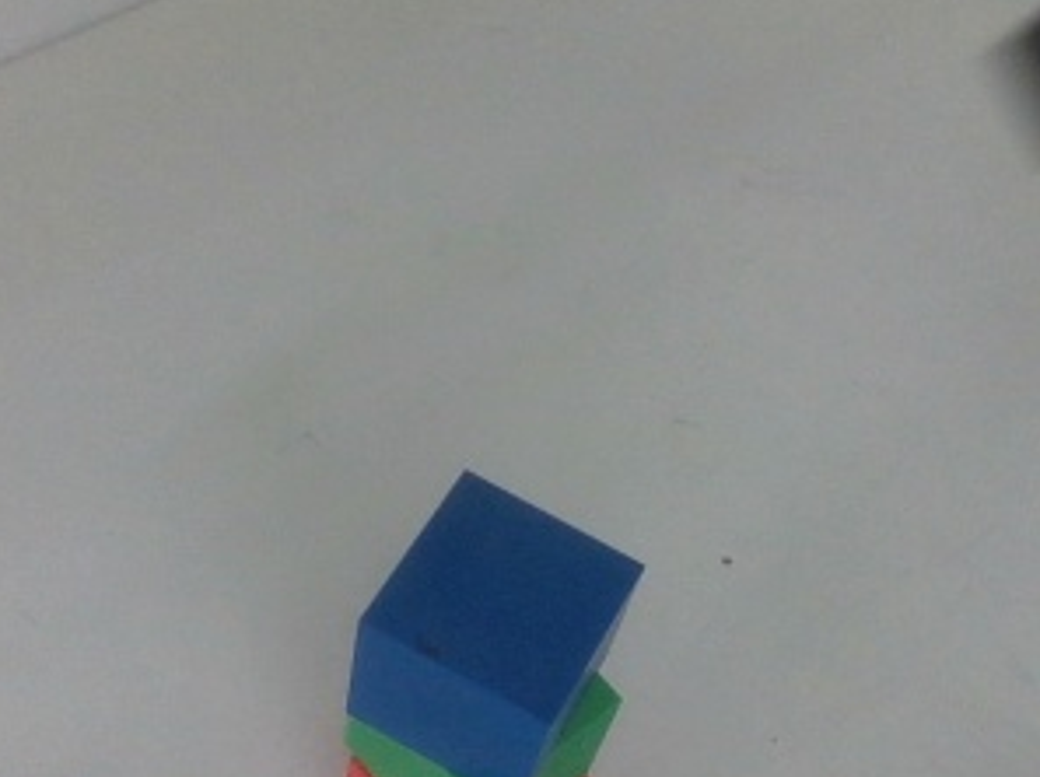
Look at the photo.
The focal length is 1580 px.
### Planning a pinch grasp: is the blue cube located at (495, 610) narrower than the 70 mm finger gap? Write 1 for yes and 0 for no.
1

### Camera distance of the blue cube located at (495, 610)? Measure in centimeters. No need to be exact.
37 cm

